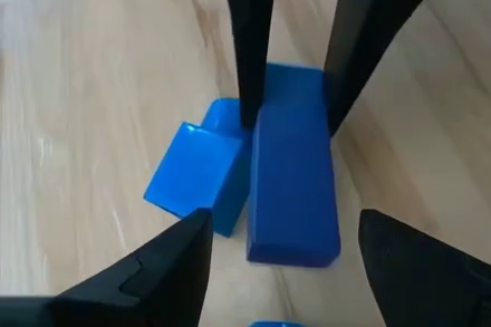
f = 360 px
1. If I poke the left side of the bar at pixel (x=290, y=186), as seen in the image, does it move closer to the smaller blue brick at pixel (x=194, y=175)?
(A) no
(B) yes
(A) no
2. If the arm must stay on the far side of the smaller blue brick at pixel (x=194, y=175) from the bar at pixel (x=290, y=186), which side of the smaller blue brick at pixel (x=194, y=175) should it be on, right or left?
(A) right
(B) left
(B) left
